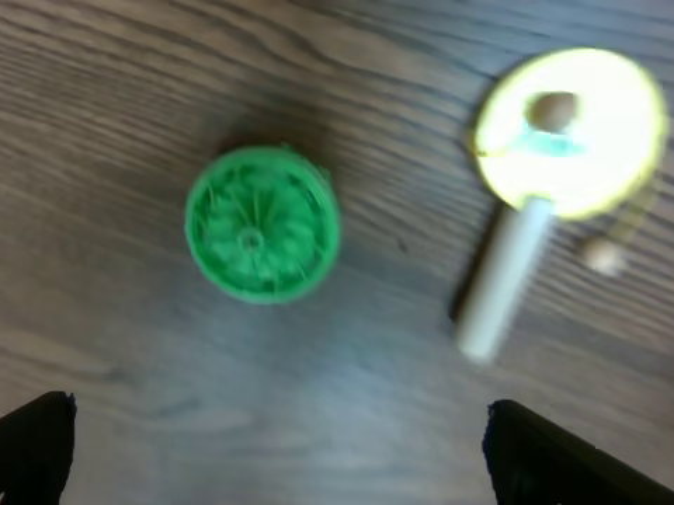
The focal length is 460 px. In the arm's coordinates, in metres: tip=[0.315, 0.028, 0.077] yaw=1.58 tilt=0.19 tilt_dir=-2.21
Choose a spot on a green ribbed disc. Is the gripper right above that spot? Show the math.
Green ribbed disc: pixel (260, 226)
Going straight down, the gripper lands at: (307, 295)
Error right in the image ≈ -0.016 m
Error up in the image ≈ 0.023 m
Image right, in the arm's axes = (cos(yaw), sin(yaw)) = (cos(1.58), sin(1.58)) = (-0.009, 1.000)
Image up, in the arm's axes = (-sin(yaw), cos(yaw)) = (-1.000, -0.009)
Move = error right * image right + error up * image up = -0.016 * (-0.009, 1.000) + 0.023 * (-1.000, -0.009) = (-0.023, -0.016) m
New position = tip + move = (0.315, 0.028) + (-0.023, -0.016) = (0.292, 0.012) m
Length of the move = sqrt((-0.023)^2 + (-0.016)^2) = 0.028 m
Lined up (within 0.02 m)? 0.028 >= 0.02, so no
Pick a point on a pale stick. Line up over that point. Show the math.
Pale stick: pixel (506, 282)
Going straight down, the gripper lands at: (307, 295)
Error right in the image ≈ 0.064 m
Error up in the image ≈ 0.005 m
Image right, in the arm's axes = (cos(yaw), sin(yaw)) = (cos(1.58), sin(1.58)) = (-0.009, 1.000)
Image up, in the arm's axes = (-sin(yaw), cos(yaw)) = (-1.000, -0.009)
Move = error right * image right + error up * image up = 0.064 * (-0.009, 1.000) + 0.005 * (-1.000, -0.009) = (-0.006, 0.064) m
New position = tip + move = (0.315, 0.028) + (-0.006, 0.064) = (0.309, 0.092) m
Length of the move = sqrt((-0.006)^2 + 0.064^2) = 0.064 m
Lined up already (within 0.02 m)? 0.064 >= 0.02, so no
